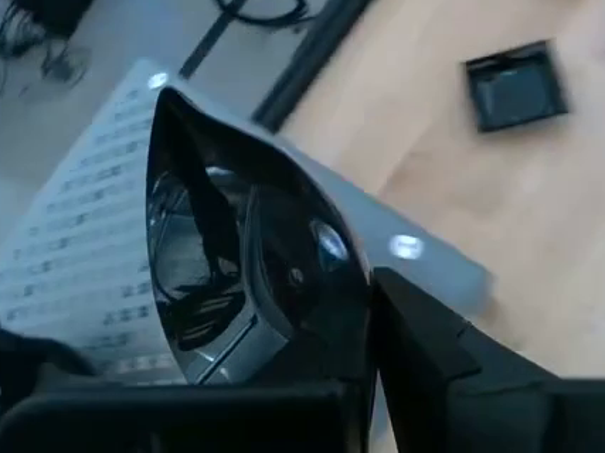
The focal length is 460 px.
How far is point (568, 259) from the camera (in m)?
0.293
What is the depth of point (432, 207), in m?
0.338
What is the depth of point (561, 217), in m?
0.302
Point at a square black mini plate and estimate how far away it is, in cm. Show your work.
Position in the image: (512, 77)
Edges: (472, 97), (557, 76)
Size in the image = sqrt((557 - 472)^2 + (97 - 76)^2) = 88 px
Physical size: about 6.0 cm
Depth = focal length * physical size / size in the image = 460 * 6.0 / 88 = 31.4 cm
